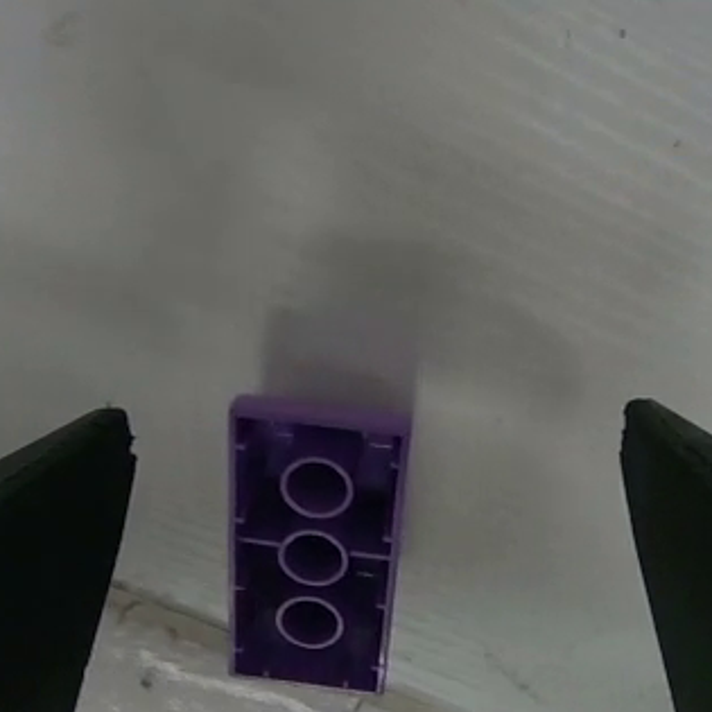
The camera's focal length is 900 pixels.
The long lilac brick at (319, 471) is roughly 1.2 inches across.
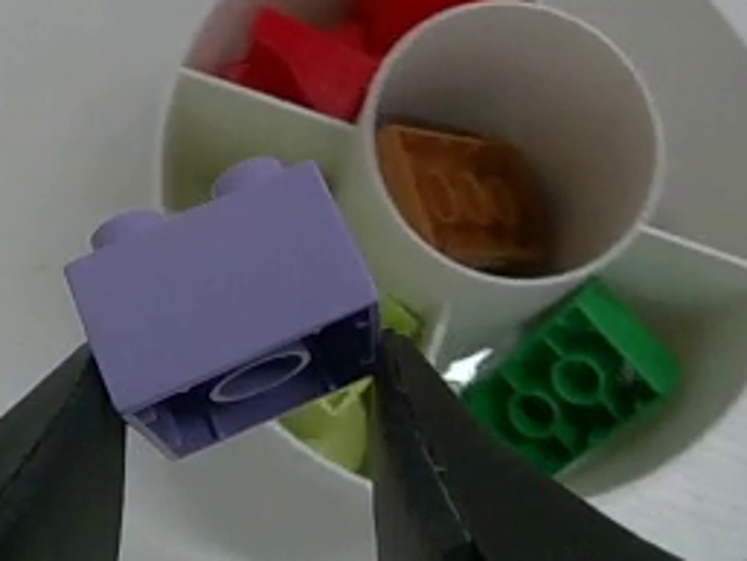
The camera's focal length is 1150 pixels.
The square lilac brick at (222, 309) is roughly 1.2 inches across.
